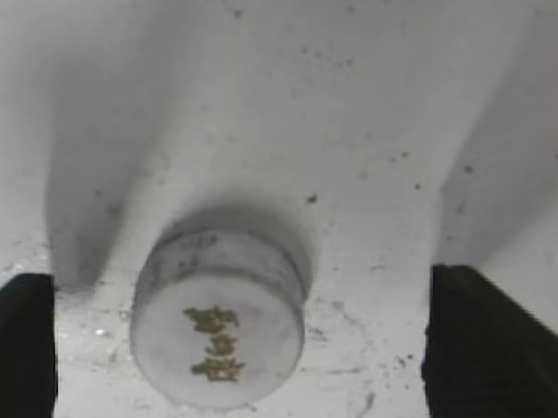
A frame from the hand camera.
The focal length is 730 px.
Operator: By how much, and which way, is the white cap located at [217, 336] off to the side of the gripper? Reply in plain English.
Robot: The lateral shift required before the jaws line up with the white cap located at [217, 336] is 0.004m to the left.
